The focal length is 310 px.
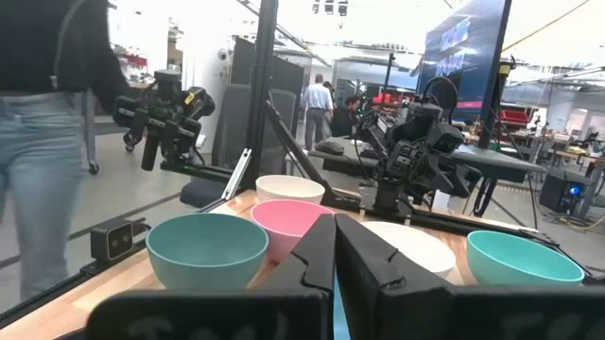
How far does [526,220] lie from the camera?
137.21 inches

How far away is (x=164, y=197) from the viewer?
2895mm

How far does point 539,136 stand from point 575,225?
1.298 m

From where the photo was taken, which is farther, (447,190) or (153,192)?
(153,192)

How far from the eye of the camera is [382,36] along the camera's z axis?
405.5 centimetres

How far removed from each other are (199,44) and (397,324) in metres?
4.668

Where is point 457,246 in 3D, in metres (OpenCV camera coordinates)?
(0.324, 0.159, 0.644)

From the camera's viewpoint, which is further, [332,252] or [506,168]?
[506,168]

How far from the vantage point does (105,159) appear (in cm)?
377.2

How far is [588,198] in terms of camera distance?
4.180 m

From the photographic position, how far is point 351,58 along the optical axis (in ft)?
13.762

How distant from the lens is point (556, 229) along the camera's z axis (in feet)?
12.046

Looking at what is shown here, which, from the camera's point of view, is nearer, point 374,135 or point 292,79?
point 374,135

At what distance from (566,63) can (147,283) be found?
201.66 inches

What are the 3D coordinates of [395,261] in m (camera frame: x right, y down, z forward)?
(0.021, 0.020, 0.069)

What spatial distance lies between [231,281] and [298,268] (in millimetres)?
310

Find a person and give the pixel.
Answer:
(47, 142)

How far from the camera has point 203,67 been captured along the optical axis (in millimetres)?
4241
